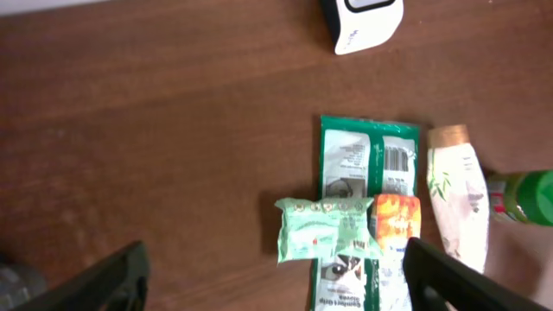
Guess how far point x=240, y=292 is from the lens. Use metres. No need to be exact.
0.35 metres.
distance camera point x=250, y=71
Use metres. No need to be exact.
0.39 metres.
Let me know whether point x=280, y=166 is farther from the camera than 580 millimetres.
Nope.
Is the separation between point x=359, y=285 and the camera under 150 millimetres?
Nope.
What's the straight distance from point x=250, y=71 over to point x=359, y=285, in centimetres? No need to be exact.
32 centimetres.
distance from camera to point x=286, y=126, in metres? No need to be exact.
0.38 metres.
